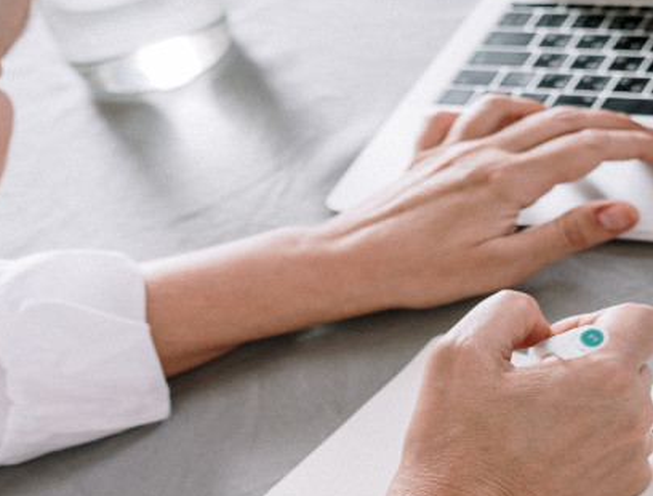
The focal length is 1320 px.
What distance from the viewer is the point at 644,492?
62cm

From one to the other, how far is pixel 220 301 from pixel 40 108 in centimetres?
43

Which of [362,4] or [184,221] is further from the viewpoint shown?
[362,4]

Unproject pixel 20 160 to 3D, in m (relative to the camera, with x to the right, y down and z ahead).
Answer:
(-0.26, -0.07, 1.11)

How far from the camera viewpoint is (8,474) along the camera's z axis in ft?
2.58

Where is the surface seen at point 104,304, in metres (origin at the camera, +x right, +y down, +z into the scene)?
(-0.14, 0.04, 0.84)

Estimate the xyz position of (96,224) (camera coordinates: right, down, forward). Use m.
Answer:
(-0.17, -0.02, 1.00)

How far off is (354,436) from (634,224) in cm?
21

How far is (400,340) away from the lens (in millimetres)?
790

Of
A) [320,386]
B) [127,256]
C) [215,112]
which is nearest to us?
[320,386]

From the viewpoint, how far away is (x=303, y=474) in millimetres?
703

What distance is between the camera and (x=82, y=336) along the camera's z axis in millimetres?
829

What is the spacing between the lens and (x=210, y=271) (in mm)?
860

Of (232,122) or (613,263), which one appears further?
(232,122)

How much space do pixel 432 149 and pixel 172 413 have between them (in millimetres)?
255

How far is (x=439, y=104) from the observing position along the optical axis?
975mm

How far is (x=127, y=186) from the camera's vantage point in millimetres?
1024

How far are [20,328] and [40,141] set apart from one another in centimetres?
34

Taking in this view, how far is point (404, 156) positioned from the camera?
0.94m

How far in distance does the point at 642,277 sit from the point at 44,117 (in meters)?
0.60

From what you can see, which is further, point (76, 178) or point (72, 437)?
point (76, 178)

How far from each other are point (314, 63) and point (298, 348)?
1.20 ft

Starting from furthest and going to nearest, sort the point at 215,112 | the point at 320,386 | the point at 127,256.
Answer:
the point at 215,112 > the point at 127,256 > the point at 320,386
